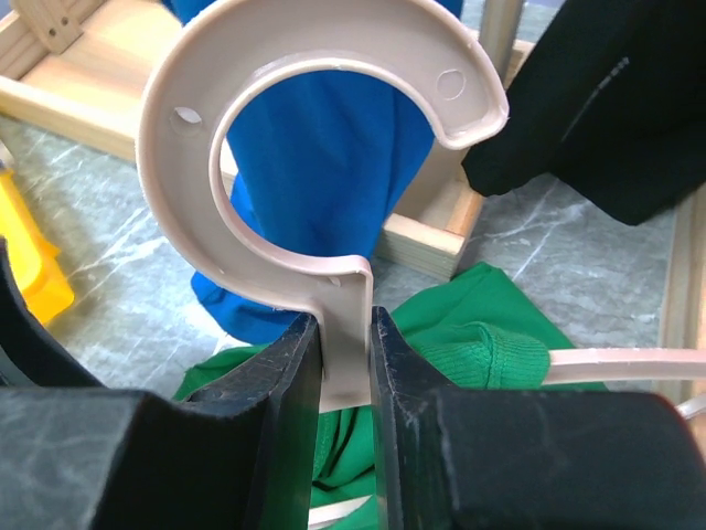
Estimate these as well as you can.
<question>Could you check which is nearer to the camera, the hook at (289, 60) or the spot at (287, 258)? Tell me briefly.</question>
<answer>The hook at (289, 60) is closer.</answer>
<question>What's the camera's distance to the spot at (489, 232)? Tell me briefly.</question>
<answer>0.375 metres from the camera.</answer>
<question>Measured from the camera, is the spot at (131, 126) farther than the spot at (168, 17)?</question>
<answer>Nope.</answer>
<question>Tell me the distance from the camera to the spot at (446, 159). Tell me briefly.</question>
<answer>Looks like 0.406 metres.</answer>
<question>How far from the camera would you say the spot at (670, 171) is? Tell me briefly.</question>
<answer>Approximately 0.337 metres.</answer>
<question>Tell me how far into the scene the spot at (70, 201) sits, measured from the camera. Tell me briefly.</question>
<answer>Estimated at 0.429 metres.</answer>
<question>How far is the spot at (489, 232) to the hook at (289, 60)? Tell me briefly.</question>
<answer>I get 0.317 metres.</answer>
